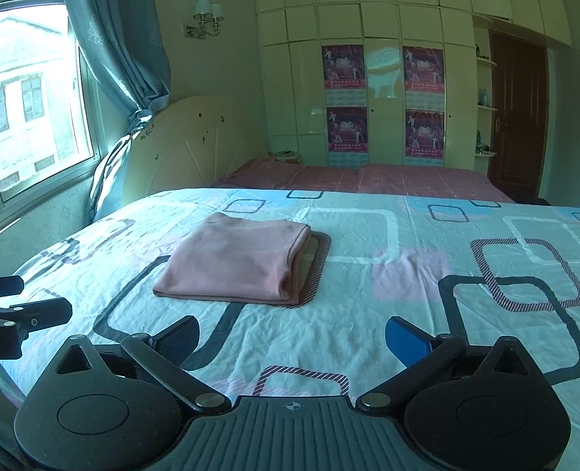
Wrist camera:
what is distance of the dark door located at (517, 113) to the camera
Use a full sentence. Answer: Seen from the camera, the dark door located at (517, 113) lies at a depth of 7.2ft.
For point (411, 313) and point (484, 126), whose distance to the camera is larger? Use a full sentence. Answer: Between point (411, 313) and point (484, 126), the greater distance from the camera belongs to point (484, 126).
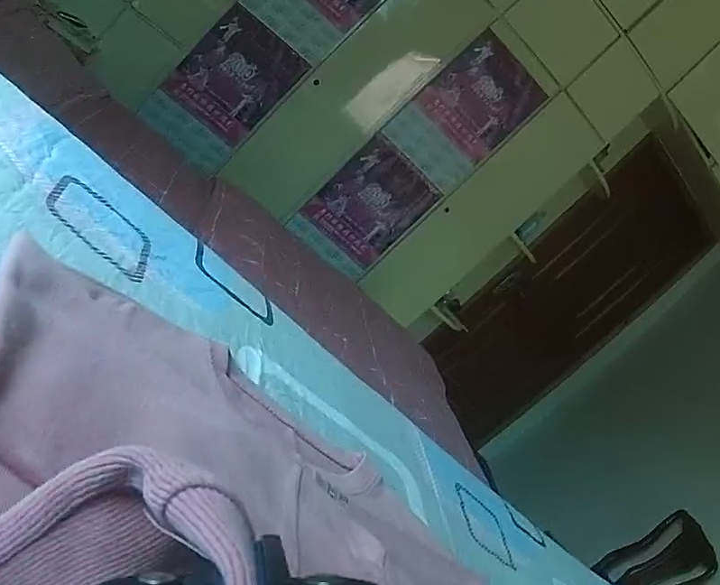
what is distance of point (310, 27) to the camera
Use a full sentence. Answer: Seen from the camera, point (310, 27) lies at a depth of 7.9ft.
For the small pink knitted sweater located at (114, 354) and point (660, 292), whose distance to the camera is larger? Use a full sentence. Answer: Between the small pink knitted sweater located at (114, 354) and point (660, 292), the greater distance from the camera belongs to point (660, 292).
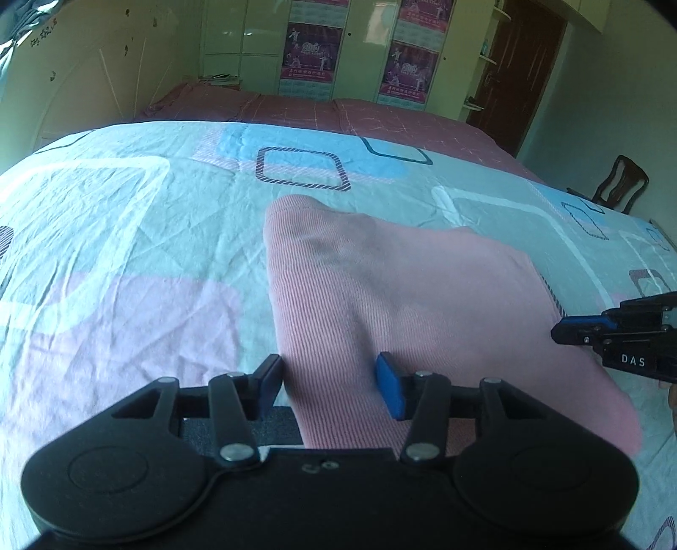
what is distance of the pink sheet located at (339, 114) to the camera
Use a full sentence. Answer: Seen from the camera, the pink sheet located at (339, 114) lies at a depth of 4.6ft.
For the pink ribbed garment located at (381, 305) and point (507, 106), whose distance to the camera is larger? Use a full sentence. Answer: Between the pink ribbed garment located at (381, 305) and point (507, 106), the greater distance from the camera belongs to point (507, 106).
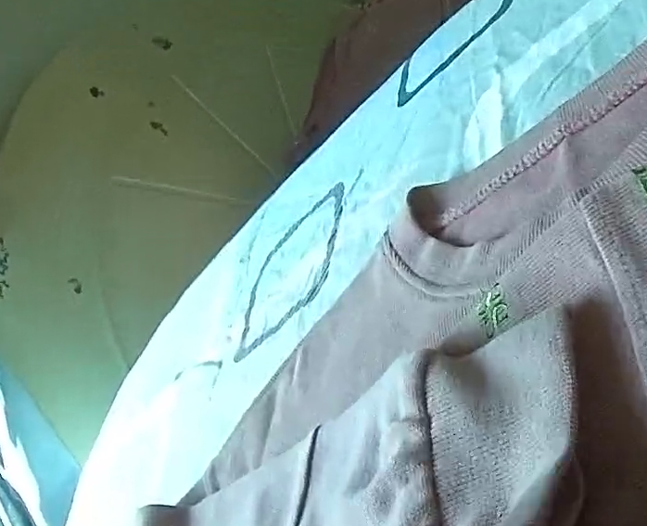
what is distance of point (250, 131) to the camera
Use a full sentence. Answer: Seen from the camera, point (250, 131) lies at a depth of 5.2ft.
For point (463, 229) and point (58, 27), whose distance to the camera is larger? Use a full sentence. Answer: Between point (463, 229) and point (58, 27), the greater distance from the camera belongs to point (58, 27).
